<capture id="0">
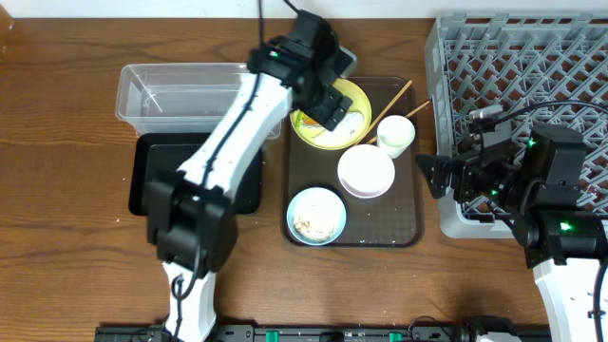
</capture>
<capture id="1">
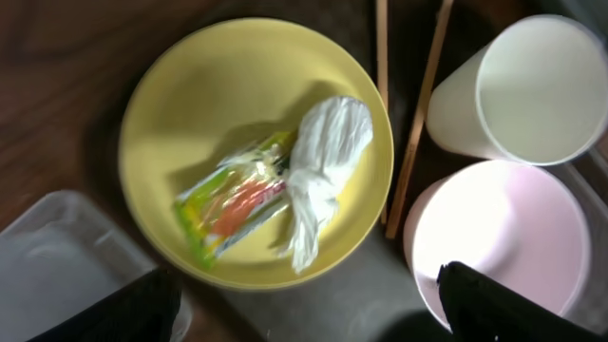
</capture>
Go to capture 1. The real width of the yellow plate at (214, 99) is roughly 0.19 metres.
